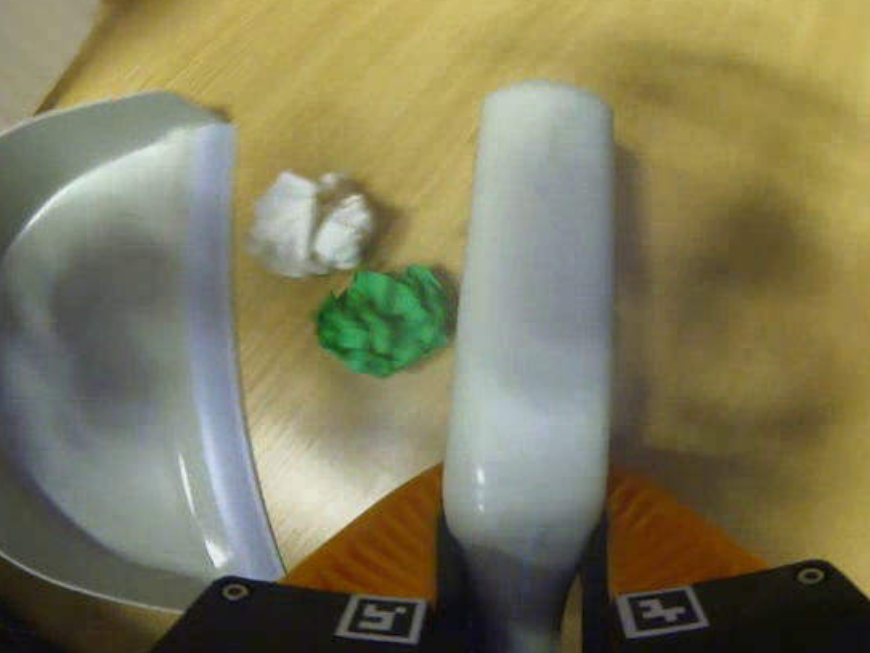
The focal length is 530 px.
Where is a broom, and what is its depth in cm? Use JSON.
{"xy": [528, 296], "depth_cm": 10.5}
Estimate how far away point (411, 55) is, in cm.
17.9
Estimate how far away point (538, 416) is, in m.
0.10
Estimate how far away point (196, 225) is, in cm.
17.8
